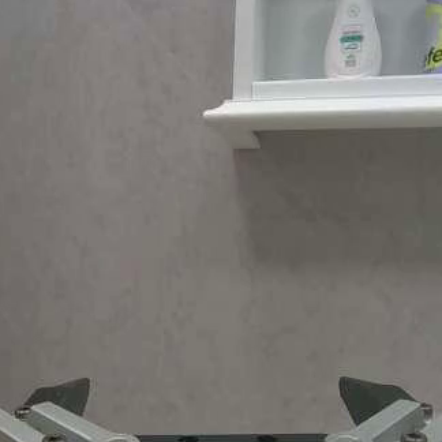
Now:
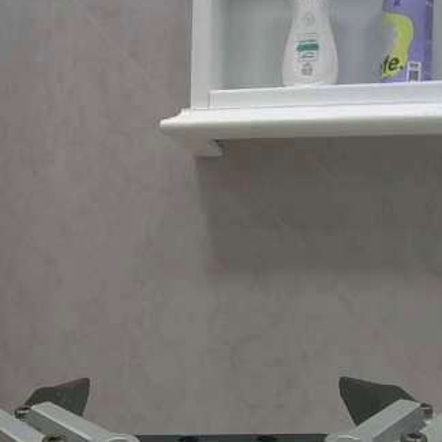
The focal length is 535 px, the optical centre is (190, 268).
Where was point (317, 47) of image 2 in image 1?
[361, 38]
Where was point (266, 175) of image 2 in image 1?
[304, 168]
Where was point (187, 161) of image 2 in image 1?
[226, 153]
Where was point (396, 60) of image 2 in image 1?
[441, 52]
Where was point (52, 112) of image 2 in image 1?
[90, 104]
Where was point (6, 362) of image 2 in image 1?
[40, 351]
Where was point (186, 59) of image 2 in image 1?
[224, 52]
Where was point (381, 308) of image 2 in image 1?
[419, 303]
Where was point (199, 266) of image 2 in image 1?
[235, 259]
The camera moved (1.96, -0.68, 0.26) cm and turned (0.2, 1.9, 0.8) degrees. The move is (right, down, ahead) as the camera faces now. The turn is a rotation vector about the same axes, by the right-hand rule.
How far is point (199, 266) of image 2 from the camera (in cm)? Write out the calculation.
In image 1: (235, 259)
Lens distortion: small
Corrected for the turn = (235, 259) rotated by (-0.2, -1.9, -0.8) degrees = (217, 260)
Disparity in x = 217 - 199 = 18 px
Pixels from centre = 217 - 190 = 27 px
Depth = (focal length * move right - pixels from centre * move ahead) / disparity = (535 * 1.96 - 27 * 0.26) / 18 = (1048.6 - 7.02) / 18 = 1041.58 / 18 = 57.9 cm
